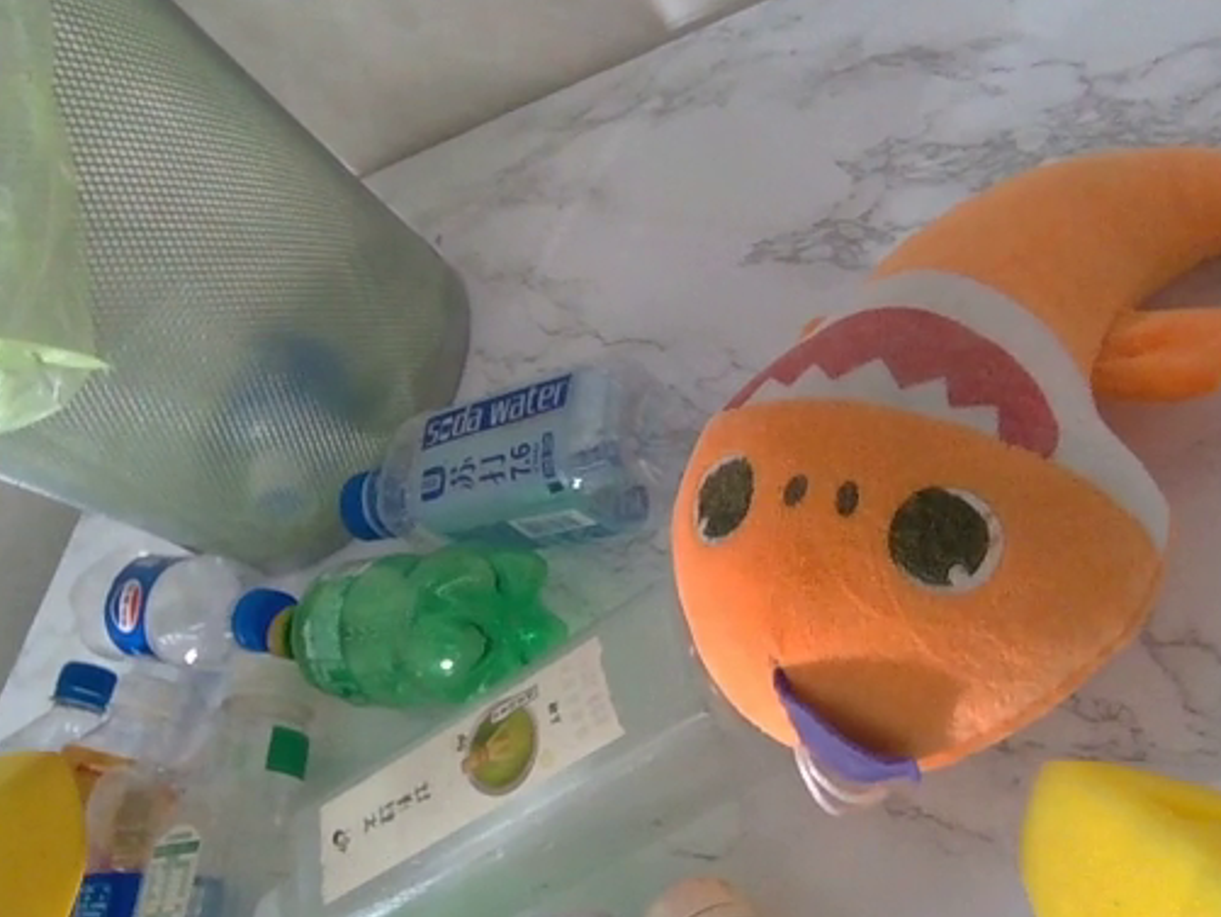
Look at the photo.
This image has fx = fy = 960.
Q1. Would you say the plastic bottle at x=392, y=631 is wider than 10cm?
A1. No

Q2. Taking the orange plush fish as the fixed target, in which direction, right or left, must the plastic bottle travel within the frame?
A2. right

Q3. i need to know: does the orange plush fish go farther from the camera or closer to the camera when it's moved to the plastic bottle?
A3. farther

